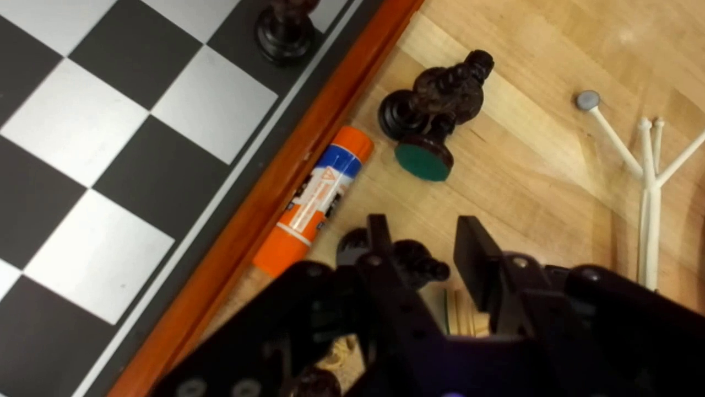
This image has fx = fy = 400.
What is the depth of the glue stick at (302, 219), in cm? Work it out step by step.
Actual size ≈ 8.1 cm
Endpoints: (268, 273), (360, 131)
Size in the image = √((360 - 268)² + (273 - 131)²) = 169 px
Distance from the camera = focal length · actual size / size in the image = 400 · 8.1 / 169 = 19.2 cm
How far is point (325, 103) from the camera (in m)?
0.198
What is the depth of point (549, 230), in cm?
24.5
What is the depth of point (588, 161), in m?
0.257
